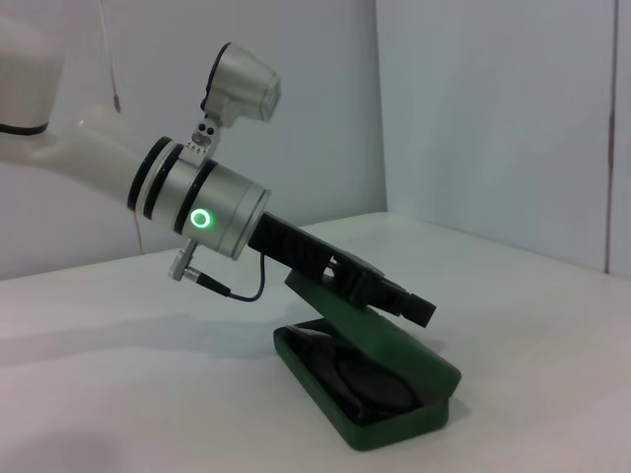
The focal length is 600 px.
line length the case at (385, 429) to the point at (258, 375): 13.2 centimetres.
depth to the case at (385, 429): 33.7 centimetres.
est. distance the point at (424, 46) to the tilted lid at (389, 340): 49.7 centimetres.
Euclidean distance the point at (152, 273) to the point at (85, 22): 28.6 centimetres.
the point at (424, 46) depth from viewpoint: 74.0 centimetres.
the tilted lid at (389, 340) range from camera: 35.0 centimetres.
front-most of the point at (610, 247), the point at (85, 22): The point at (610, 247).
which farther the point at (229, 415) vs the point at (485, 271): The point at (485, 271).
